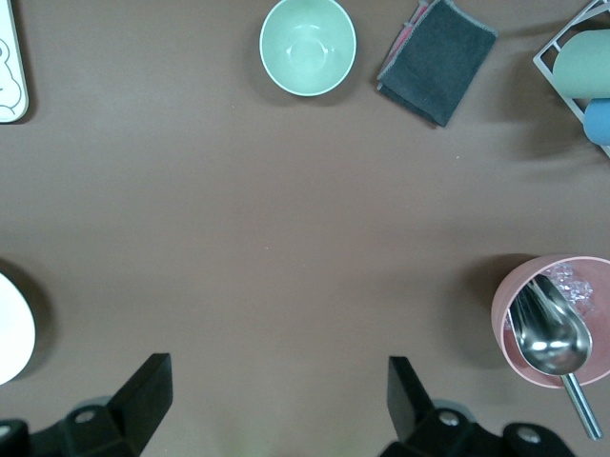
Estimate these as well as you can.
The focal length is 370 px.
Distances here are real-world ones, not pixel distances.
The point at [348, 69] and the point at [438, 315] sit about 399 mm from each other.
Subtracting the depth of the point at [348, 69] from that of the point at [159, 277] gives 108 mm.
Measured from the camera, the point at [438, 315] is 595 mm away.
Between the point at [75, 166] and the point at [146, 414], the one closer to the camera is the point at [146, 414].
The distance separating the point at [75, 166] and the point at [315, 366] is roughly 485 mm.
The camera's distance to the point at [315, 366] comes out to 613 mm.
In camera coordinates, the point at [522, 206] has a depth of 558 mm.
